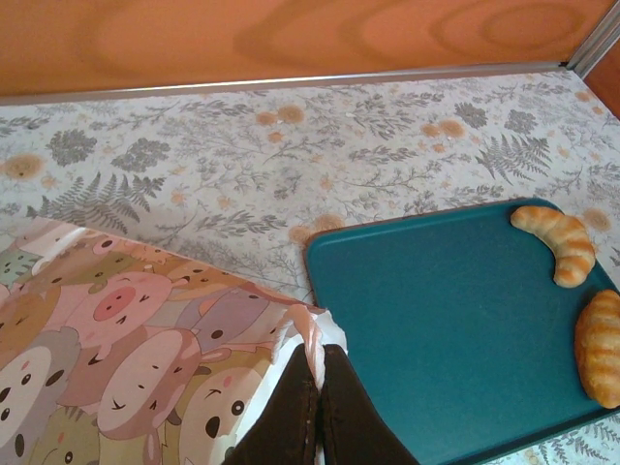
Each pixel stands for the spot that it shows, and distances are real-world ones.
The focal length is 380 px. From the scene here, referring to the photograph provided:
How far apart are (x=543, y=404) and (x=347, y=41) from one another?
0.575 m

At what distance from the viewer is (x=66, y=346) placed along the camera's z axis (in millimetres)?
244

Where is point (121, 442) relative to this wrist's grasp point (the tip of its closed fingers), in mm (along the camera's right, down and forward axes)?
(-97, 74, 94)

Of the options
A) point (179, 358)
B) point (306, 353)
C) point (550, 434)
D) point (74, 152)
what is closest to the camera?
point (306, 353)

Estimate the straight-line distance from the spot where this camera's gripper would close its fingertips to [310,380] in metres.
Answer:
0.024

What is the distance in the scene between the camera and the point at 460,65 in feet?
2.359

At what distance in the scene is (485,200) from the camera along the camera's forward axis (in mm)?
539

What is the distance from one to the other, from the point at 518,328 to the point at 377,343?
17.3 cm

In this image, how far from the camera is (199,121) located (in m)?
0.540

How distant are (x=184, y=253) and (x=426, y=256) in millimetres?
291

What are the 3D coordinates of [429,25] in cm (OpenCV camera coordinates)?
(20.2, -35.0, 63.7)

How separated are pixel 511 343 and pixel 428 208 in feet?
0.636

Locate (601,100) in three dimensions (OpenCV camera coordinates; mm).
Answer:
(592, -267, 761)

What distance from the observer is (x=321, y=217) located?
0.485 m

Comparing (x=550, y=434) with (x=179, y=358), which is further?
(x=550, y=434)

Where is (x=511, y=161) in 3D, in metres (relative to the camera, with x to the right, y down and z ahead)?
(0.314, -0.110, 0.589)

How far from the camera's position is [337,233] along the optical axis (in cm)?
46.2

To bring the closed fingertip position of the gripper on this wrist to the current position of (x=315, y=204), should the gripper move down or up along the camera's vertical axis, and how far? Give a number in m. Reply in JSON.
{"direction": "up", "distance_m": 0.068}

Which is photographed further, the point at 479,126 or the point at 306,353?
the point at 479,126

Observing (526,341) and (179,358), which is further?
(526,341)

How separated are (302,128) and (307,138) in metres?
0.021

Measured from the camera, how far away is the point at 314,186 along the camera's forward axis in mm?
509

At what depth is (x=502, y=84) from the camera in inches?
27.26

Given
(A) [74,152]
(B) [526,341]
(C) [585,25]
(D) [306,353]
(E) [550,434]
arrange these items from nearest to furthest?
(D) [306,353] → (E) [550,434] → (B) [526,341] → (A) [74,152] → (C) [585,25]

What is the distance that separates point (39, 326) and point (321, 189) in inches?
13.47

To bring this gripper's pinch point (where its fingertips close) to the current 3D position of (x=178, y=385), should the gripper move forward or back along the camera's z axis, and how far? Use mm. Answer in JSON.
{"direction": "forward", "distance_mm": 104}

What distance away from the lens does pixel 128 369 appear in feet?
0.711
